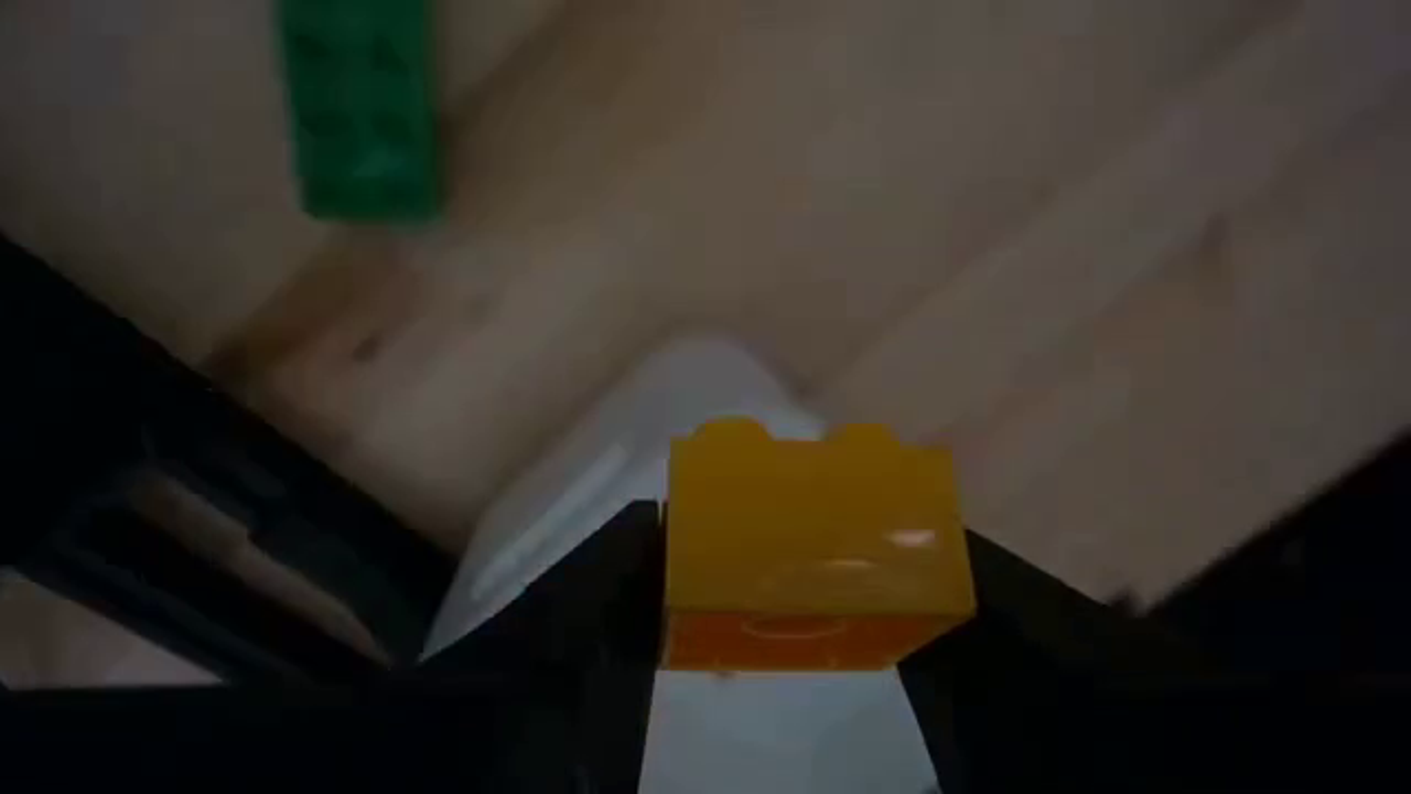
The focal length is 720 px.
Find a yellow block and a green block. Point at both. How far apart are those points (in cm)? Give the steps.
Yellow block: at (816, 532), depth: about 7.5 cm
Green block: at (356, 43), depth: about 16.9 cm
Gap in the image plane: about 13.8 cm
Depth gap = 16.9 - 7.5 = 9.4 cm
Total distance = sqrt(gap in the image plane^2 + depth gap^2) = sqrt(13.8^2 + 9.4^2) = 16.7 cm
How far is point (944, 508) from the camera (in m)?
0.077
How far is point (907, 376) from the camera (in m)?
0.255
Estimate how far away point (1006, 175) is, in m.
0.229
